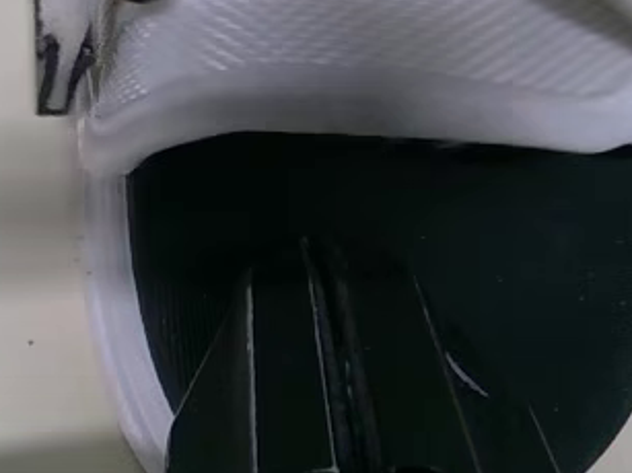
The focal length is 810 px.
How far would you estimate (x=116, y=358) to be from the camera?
4.22 inches

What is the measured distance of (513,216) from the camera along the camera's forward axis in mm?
108

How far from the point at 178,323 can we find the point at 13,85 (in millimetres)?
44

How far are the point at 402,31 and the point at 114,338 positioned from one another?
56 millimetres

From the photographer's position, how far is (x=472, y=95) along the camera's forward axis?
0.086m

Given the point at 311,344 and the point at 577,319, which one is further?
the point at 577,319

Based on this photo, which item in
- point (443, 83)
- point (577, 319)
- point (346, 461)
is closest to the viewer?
point (346, 461)

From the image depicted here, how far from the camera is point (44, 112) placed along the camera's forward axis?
114 millimetres

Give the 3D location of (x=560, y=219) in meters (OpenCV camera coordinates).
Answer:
(0.033, -0.002, 0.112)

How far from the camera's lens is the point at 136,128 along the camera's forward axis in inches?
3.49

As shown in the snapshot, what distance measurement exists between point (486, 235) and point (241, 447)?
2.14 inches

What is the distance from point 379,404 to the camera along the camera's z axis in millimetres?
67

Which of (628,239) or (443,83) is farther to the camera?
(628,239)

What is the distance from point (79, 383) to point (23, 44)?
5.1 centimetres

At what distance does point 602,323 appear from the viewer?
11.6cm

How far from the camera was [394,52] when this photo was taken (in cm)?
8.2

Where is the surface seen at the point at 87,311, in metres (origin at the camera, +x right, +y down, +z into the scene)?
(-0.031, 0.010, 0.108)

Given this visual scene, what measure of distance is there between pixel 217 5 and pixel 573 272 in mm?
63

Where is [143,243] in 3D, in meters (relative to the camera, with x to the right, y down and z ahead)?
(-0.022, 0.001, 0.101)

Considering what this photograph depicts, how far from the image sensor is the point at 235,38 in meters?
0.080

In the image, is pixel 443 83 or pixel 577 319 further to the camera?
pixel 577 319

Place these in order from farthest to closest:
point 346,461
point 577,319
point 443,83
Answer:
point 577,319, point 443,83, point 346,461
